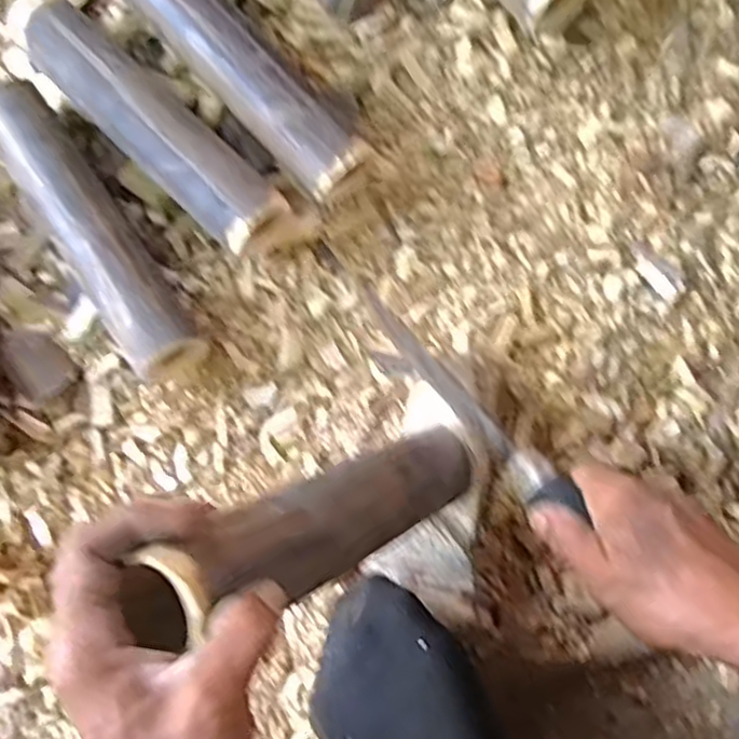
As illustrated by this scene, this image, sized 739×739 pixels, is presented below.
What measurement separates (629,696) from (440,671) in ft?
0.582

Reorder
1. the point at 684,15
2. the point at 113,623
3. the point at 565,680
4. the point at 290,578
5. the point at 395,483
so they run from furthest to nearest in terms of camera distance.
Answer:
the point at 684,15 → the point at 565,680 → the point at 395,483 → the point at 290,578 → the point at 113,623

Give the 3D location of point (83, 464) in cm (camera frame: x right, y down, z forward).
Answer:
(-21.9, 7.4, 58.9)

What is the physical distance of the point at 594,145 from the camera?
0.649 meters

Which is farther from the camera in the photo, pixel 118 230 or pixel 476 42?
pixel 476 42

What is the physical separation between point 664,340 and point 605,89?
0.219 m

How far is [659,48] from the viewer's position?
0.675m

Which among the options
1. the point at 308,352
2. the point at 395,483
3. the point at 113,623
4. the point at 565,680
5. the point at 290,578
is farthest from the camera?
the point at 308,352

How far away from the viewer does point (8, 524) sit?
56.9cm

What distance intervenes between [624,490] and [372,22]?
45.8 cm

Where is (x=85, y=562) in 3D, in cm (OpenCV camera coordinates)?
(-11.8, 8.1, 31.9)

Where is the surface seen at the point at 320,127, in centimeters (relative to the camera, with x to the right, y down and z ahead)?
(-3.6, -17.7, 58.3)

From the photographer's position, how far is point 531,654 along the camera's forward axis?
0.561m

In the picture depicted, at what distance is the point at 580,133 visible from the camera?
0.655 m

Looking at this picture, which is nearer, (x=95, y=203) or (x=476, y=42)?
(x=95, y=203)

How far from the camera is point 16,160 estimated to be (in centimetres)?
59.5

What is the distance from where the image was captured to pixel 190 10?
606 mm

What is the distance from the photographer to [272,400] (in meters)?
0.610

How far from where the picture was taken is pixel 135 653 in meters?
0.314

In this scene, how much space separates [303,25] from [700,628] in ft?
1.816

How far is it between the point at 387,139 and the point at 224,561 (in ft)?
1.403

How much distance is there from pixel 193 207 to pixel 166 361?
4.81 inches

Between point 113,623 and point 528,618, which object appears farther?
point 528,618
